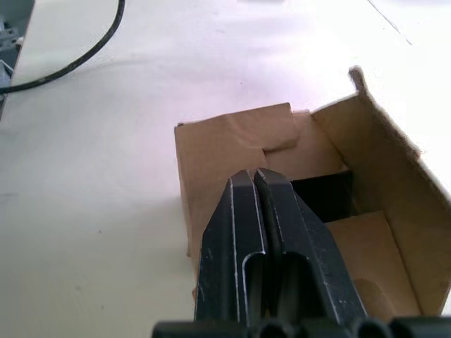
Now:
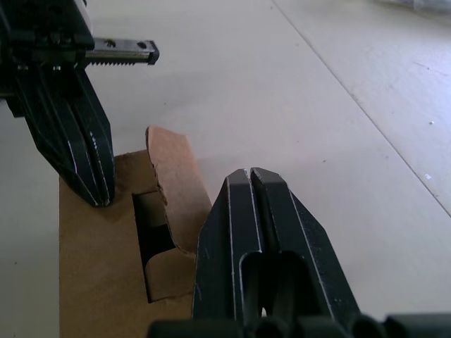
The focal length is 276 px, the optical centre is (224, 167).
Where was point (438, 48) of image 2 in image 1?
out of view
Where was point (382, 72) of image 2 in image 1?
out of view
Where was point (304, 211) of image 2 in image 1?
on the gripper
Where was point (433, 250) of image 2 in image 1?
out of view
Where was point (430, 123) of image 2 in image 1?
out of view
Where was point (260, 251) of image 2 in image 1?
on the gripper
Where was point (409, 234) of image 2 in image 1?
out of view
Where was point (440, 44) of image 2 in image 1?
out of view
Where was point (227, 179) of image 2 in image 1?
on the gripper
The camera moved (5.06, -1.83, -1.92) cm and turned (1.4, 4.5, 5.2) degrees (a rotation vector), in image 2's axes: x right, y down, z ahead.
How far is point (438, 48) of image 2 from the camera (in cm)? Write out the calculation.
Same point in image 1: out of view, so can't triangulate
Estimated depth ≈ 31.8 cm
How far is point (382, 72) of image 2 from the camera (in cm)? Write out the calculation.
Same point in image 1: out of view, so can't triangulate
Estimated depth ≈ 29.1 cm
